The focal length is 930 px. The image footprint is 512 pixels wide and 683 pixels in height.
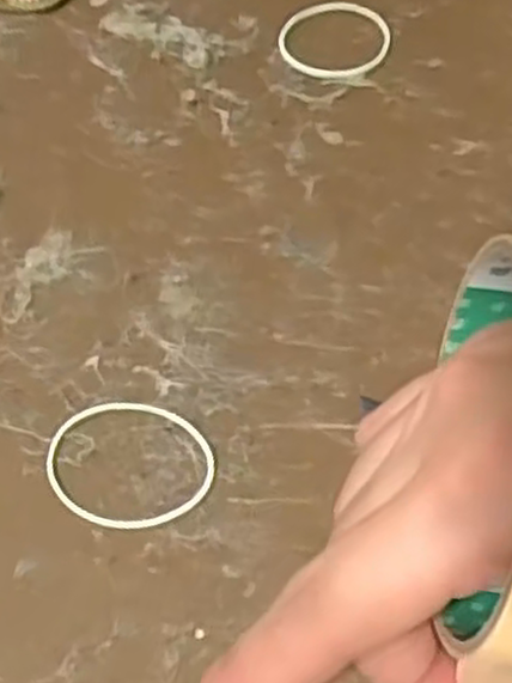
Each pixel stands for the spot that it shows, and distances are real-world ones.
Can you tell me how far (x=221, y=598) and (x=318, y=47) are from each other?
0.208 meters

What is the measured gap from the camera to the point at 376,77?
13.04 inches

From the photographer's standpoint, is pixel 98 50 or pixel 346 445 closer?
pixel 346 445

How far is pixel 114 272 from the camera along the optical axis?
11.26 inches

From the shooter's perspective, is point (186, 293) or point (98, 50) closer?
point (186, 293)

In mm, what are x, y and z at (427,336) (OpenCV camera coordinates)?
(50, -1, 269)

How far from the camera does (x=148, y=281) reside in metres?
0.284

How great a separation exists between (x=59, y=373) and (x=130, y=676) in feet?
0.294

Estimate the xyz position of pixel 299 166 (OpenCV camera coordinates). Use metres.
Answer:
(0.014, -0.058, 0.307)

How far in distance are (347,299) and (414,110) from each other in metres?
0.085

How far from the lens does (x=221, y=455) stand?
0.250 metres

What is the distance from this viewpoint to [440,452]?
0.537ft

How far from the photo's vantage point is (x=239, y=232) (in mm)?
294

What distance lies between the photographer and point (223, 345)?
27.0cm

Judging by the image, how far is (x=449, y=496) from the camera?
0.515 ft

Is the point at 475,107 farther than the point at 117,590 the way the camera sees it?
Yes

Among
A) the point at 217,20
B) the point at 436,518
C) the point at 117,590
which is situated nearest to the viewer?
the point at 436,518

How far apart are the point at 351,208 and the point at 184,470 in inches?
4.08

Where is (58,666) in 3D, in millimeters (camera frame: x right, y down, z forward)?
(-47, 77, 220)

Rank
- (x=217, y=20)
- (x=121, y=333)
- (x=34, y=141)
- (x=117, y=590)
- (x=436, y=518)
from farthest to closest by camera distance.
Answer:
(x=217, y=20) → (x=34, y=141) → (x=121, y=333) → (x=117, y=590) → (x=436, y=518)

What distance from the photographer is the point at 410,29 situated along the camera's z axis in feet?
1.129

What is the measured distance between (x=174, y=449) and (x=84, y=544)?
1.36 inches

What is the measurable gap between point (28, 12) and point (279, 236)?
146 mm
